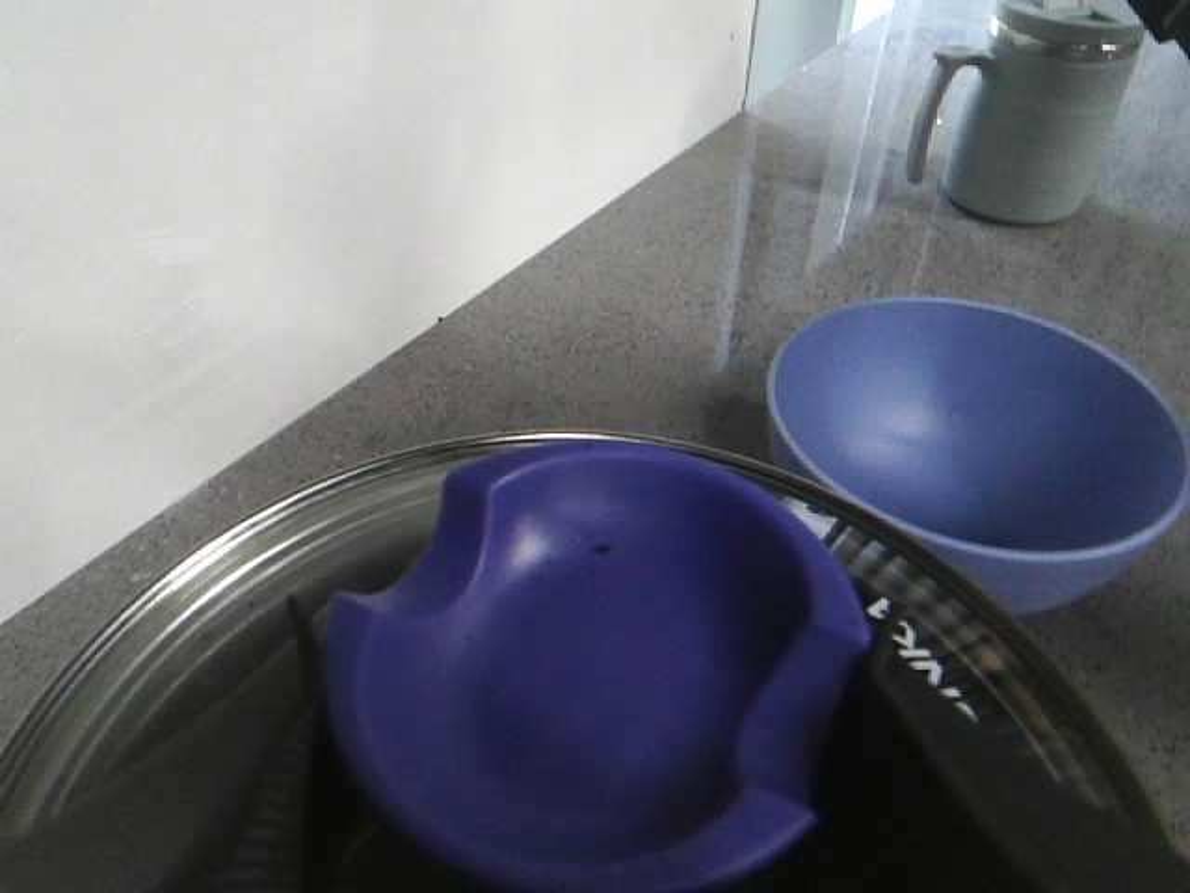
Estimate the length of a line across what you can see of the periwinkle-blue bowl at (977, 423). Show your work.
Physical size: about 14.5 cm
Edges: (810, 324), (1155, 540)
Size in pixels = sqrt((1155 - 810)^2 + (540 - 324)^2) = 407 px
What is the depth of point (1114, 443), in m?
0.37
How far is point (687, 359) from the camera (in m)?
0.47
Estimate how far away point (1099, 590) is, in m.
0.36
